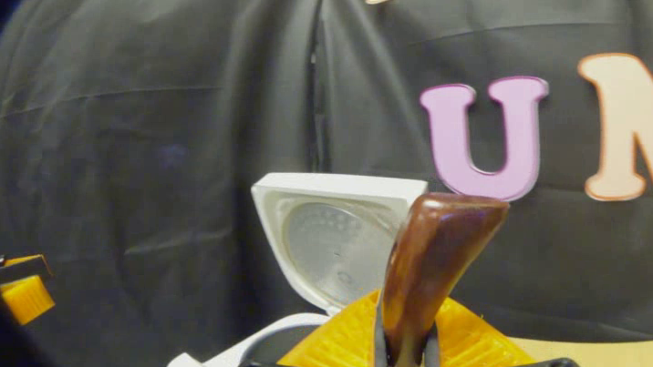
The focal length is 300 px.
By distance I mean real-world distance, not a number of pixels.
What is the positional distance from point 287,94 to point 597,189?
2.620 feet

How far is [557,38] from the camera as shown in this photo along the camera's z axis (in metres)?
0.371

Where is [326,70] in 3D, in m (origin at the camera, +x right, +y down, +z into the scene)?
(-0.016, -0.363, 0.787)

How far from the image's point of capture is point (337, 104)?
0.791 metres

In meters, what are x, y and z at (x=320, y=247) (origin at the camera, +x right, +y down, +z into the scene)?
(-0.010, 0.091, 0.364)

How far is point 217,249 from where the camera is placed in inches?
33.69

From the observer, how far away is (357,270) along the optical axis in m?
0.338

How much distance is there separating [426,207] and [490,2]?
2.195 feet

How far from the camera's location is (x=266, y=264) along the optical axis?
90.0 cm

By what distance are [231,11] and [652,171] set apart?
1.217m

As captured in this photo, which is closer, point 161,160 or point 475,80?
point 475,80

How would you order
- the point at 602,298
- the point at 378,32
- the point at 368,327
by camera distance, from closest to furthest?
the point at 368,327 → the point at 602,298 → the point at 378,32

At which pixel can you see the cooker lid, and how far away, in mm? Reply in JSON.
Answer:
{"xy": [330, 239], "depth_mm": 348}

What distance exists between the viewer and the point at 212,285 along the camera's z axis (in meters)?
0.863

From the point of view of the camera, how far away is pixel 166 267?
77.5 cm

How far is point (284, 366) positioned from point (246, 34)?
970mm

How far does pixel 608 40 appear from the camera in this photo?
293 millimetres
